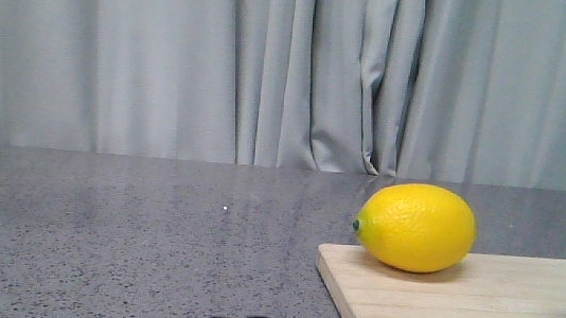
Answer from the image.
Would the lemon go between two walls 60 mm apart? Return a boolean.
False
